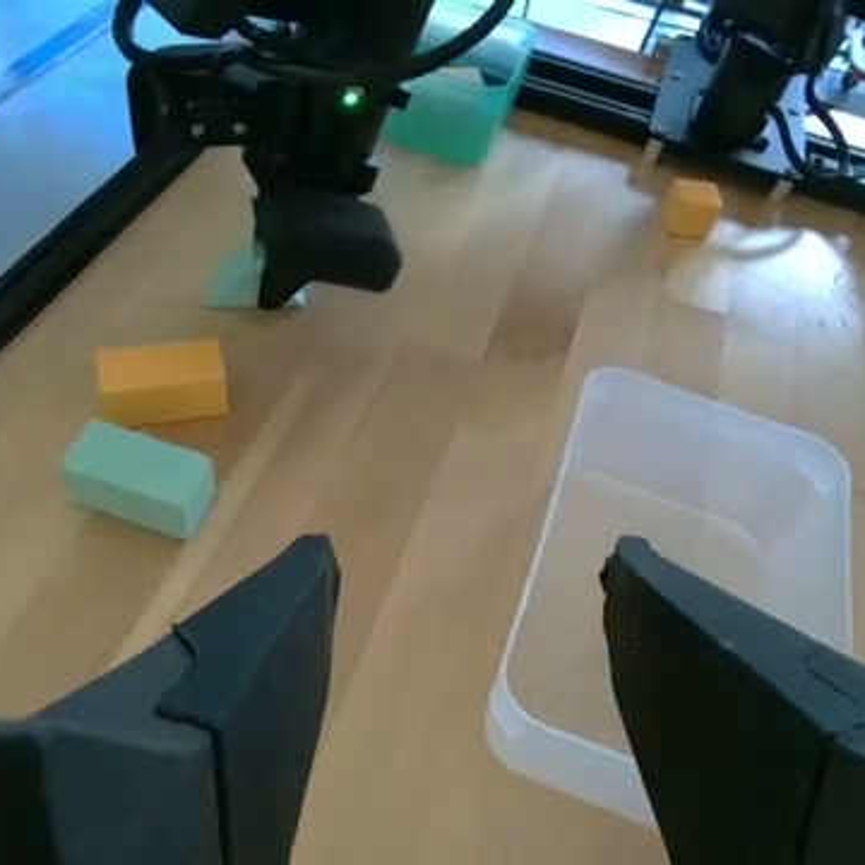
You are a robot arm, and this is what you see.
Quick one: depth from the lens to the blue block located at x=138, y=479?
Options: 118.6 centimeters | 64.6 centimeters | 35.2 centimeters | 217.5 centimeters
35.2 centimeters
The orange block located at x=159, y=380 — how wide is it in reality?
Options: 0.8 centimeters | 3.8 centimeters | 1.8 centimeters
3.8 centimeters
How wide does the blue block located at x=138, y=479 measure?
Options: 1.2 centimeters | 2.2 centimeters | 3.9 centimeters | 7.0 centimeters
3.9 centimeters
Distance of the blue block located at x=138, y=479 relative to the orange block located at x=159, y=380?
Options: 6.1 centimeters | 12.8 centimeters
6.1 centimeters
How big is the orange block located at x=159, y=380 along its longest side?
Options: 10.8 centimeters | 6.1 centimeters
6.1 centimeters
